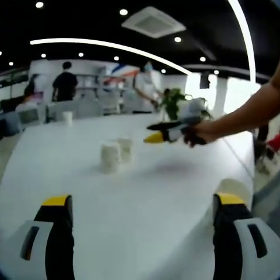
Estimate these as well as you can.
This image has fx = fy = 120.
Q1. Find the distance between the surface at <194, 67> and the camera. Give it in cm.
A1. 433.8

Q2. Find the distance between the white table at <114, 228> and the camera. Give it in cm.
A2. 18.5

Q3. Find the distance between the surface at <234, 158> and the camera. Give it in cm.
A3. 51.0

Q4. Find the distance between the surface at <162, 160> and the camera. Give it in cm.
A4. 44.7

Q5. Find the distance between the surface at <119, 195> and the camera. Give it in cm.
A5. 27.1

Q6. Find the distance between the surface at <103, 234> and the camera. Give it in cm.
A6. 16.8

